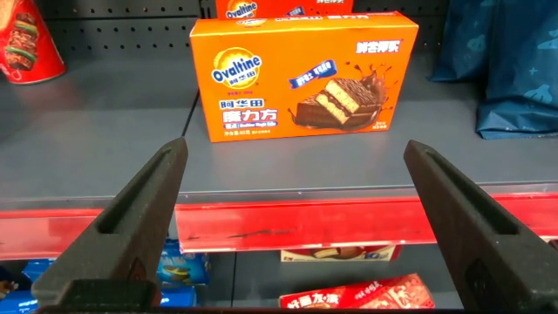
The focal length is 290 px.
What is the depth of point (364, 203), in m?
0.224
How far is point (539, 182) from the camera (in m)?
0.227
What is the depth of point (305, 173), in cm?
24.1
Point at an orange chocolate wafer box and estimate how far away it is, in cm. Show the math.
Position in the image: (301, 74)
Edge pixels: (198, 81), (405, 71)
Size in pixels = √((405 − 198)² + (81 − 71)²) = 207 px
Physical size ≈ 17.5 cm
Distance from the camera = focal length × physical size / size in pixels = 290 × 17.5 / 207 = 24.5 cm
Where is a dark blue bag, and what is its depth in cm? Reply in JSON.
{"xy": [514, 70], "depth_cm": 26.9}
